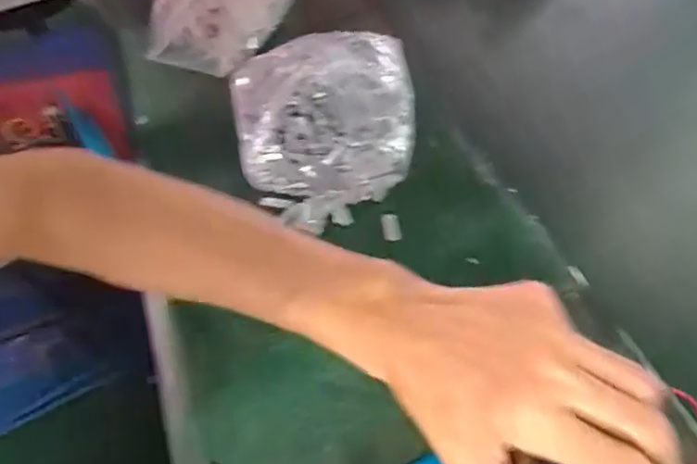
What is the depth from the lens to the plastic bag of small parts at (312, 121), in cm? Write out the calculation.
Edge pixels: (319, 33), (319, 234)
Actual size across the line of sight ≈ 18.7 cm
Size in pixels = 234 - 33 = 201 px
Focal length ≈ 530 px
Depth = focal length × actual size / size in pixels = 530 × 18.7 / 201 = 49.3 cm
